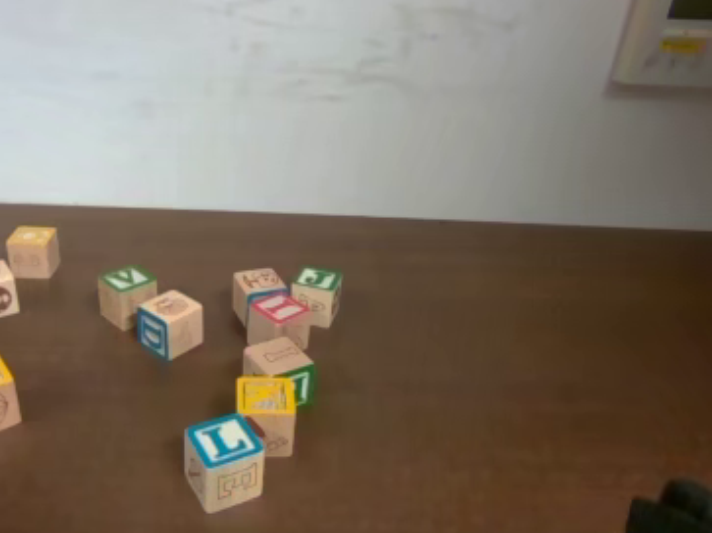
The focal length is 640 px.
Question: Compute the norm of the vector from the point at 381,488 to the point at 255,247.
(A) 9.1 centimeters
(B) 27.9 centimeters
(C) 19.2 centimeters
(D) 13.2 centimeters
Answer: B

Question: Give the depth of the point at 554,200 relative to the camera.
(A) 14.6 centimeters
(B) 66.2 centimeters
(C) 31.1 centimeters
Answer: B

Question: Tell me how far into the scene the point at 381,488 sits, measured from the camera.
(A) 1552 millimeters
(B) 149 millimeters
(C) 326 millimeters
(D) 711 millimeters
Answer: C

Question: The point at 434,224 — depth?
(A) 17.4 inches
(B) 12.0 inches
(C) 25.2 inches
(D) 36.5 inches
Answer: C

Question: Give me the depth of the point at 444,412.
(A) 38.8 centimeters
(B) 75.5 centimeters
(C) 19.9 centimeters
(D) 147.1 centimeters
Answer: A

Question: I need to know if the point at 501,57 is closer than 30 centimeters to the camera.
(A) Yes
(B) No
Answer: B

